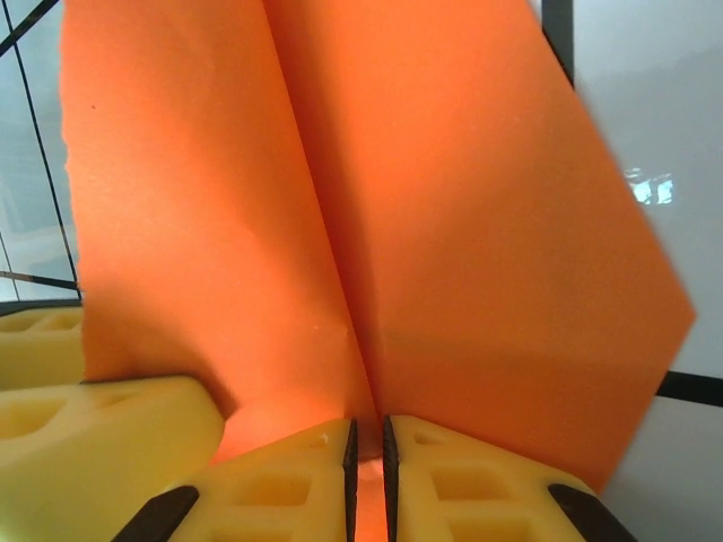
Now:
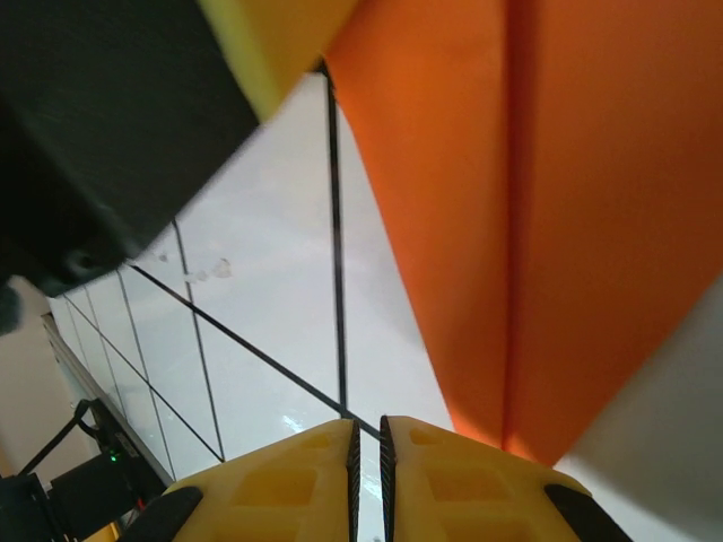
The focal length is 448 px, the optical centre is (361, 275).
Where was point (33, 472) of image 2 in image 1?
out of view
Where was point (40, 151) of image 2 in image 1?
out of view
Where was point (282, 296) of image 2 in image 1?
hidden
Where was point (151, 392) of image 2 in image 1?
out of view
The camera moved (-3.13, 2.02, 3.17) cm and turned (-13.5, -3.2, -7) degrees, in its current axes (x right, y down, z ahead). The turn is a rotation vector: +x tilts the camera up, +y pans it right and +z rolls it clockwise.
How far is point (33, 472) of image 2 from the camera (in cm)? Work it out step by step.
In image 1: out of view, so can't triangulate
Depth ≈ 40.2 cm
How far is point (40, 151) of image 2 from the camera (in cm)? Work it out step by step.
In image 1: out of view, so can't triangulate
Depth ≈ 6.5 cm
